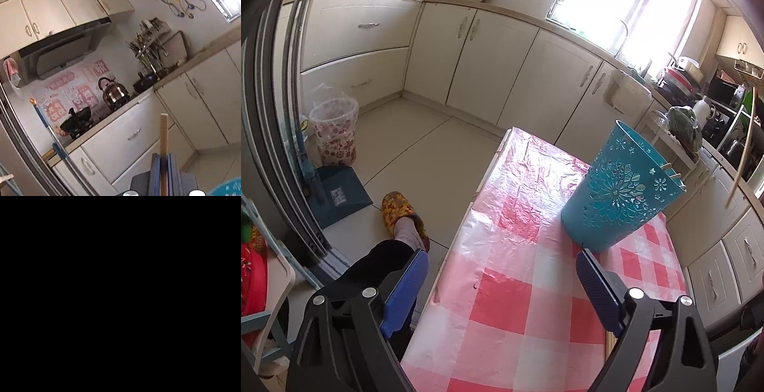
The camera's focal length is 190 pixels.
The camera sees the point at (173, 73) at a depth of 135 cm.
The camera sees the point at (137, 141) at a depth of 137 cm.
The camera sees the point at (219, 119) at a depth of 121 cm.
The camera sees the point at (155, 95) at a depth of 158 cm.
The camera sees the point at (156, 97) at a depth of 158 cm.
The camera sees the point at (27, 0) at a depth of 152 cm.
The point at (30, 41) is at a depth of 141 cm.
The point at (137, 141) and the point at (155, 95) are 45 cm apart.
